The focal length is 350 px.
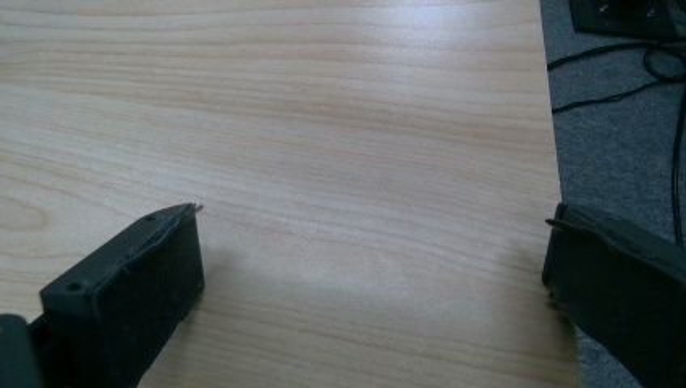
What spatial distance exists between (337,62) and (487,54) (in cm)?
6.6

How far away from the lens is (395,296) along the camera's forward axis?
0.11m

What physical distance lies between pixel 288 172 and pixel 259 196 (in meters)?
0.01

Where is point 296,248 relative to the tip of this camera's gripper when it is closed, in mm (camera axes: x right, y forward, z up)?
(-24, 5, -12)

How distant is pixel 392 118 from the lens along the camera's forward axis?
0.459ft

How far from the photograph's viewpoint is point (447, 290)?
0.11m

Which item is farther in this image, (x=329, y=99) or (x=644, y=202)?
(x=644, y=202)

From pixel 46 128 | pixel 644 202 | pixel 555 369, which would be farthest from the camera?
pixel 644 202

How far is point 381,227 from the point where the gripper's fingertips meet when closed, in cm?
1.0

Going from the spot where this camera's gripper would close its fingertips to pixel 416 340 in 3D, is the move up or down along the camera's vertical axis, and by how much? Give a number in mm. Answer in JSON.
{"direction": "down", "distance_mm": 37}

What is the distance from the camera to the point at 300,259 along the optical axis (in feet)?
0.38

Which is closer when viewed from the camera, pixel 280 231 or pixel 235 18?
pixel 280 231

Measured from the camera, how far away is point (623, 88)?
89.7 cm

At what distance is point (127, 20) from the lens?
168mm

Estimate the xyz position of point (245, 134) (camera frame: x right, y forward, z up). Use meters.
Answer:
(-0.038, 0.137, 0.023)

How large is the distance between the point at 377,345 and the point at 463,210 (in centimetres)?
5.3

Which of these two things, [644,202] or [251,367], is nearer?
[251,367]

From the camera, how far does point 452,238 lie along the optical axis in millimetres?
118

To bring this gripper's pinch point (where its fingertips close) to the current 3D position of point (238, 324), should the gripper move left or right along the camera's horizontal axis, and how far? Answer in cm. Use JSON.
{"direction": "left", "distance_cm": 4.0}

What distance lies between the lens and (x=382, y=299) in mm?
110

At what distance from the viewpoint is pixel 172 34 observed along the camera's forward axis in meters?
0.16

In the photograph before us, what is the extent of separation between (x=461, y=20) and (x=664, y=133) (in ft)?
3.26

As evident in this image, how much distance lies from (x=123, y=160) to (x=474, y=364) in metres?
0.14

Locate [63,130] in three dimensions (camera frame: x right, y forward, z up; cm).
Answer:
(-11.2, 14.0, 2.6)

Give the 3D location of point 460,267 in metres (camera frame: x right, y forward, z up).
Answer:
(0.038, 0.114, -0.024)

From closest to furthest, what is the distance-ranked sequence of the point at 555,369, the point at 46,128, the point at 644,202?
the point at 555,369 → the point at 46,128 → the point at 644,202

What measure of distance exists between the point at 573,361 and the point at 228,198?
12.1 centimetres
